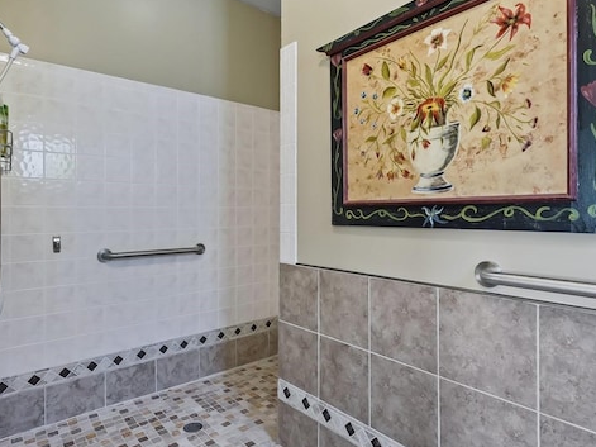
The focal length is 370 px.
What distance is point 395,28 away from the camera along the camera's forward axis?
116 cm

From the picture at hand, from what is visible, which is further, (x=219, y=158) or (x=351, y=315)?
(x=219, y=158)

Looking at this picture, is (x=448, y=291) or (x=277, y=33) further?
(x=277, y=33)

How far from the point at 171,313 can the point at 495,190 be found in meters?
1.95

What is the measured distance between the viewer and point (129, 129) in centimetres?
211

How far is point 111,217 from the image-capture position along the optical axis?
206 centimetres

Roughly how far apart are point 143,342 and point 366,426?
4.70 feet

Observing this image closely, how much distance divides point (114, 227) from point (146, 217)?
0.17 m

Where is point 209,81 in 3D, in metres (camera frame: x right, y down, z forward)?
(-0.57, -0.92, 2.43)

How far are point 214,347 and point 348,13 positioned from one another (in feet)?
6.71

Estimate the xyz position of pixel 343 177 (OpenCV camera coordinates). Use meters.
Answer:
(0.17, -0.17, 1.35)

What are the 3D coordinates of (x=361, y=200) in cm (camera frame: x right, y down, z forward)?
(22, -8, 129)

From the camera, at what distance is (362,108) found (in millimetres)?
1276

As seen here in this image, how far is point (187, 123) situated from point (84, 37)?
0.67 m

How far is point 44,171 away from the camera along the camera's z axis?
1860mm

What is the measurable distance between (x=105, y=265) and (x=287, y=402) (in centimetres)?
121

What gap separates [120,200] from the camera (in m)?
2.09

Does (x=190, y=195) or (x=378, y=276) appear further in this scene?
(x=190, y=195)

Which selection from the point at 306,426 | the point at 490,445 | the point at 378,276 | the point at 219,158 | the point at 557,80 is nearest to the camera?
the point at 557,80

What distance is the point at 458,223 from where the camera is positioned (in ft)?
3.35

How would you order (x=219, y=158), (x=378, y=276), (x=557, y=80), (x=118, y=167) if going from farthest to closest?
(x=219, y=158) → (x=118, y=167) → (x=378, y=276) → (x=557, y=80)

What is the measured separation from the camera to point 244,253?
8.52 feet

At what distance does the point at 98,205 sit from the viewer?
2.01 metres
